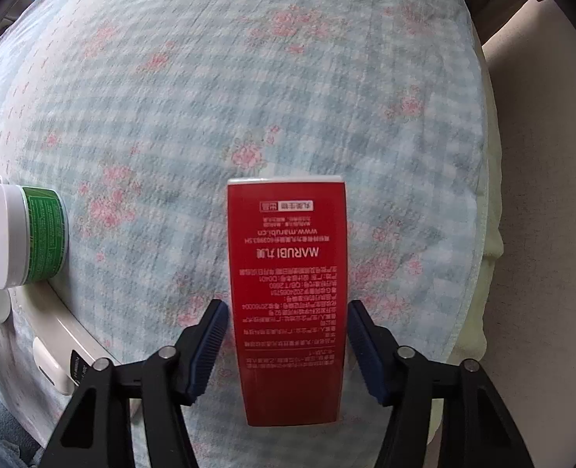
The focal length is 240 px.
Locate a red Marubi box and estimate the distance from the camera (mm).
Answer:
[288,290], 79 mm

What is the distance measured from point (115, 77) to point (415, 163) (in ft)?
0.673

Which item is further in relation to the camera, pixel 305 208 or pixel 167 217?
pixel 167 217

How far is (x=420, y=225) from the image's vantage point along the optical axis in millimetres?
116

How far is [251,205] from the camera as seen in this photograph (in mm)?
78

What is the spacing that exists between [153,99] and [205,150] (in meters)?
0.054

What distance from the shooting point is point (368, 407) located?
11.8 centimetres

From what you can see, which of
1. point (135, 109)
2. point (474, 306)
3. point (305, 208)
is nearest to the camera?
point (305, 208)

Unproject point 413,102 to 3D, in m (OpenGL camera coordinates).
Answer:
(0.077, 0.081, -0.116)

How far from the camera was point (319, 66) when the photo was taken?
11.4 cm

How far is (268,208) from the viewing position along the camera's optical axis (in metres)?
0.079

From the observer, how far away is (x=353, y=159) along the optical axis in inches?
4.56

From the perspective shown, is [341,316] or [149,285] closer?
[341,316]

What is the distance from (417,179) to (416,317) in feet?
0.253

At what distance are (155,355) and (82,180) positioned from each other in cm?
12.6

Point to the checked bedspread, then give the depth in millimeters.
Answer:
(206, 115), 112 millimeters

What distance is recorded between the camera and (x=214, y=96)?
113 millimetres

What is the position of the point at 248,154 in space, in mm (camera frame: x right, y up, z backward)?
(-20, 40, -114)

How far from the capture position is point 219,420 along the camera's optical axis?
0.117 m
